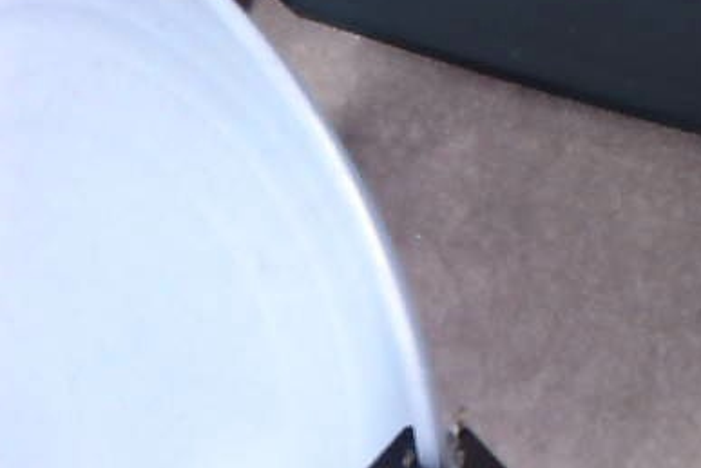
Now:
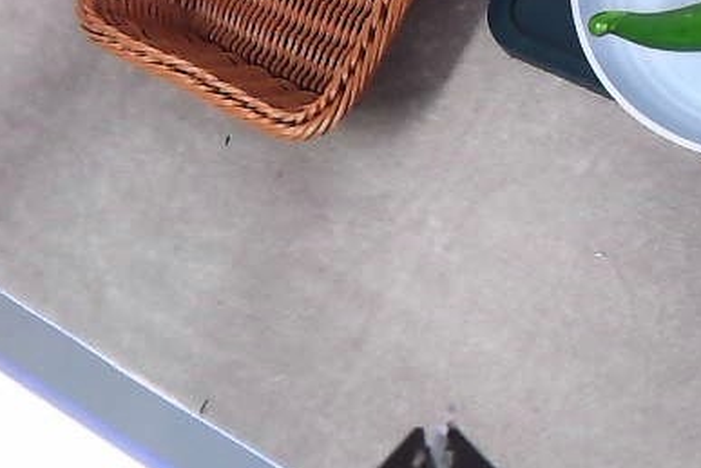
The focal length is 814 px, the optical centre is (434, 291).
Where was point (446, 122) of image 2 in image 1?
hidden
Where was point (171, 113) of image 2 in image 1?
out of view
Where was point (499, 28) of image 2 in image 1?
out of view
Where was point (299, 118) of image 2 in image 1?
hidden
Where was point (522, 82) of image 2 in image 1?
[313, 46]
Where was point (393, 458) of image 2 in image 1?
on the gripper
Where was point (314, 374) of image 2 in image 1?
hidden
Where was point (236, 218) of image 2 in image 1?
out of view
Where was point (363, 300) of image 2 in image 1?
hidden
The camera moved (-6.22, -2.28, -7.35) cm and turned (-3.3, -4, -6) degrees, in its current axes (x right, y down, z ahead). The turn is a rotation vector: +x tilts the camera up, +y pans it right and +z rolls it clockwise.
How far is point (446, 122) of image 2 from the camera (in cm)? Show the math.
In image 1: hidden, so can't triangulate
Depth ≈ 44.2 cm
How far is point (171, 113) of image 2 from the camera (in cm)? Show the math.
In image 1: out of view, so can't triangulate
Depth ≈ 50.7 cm
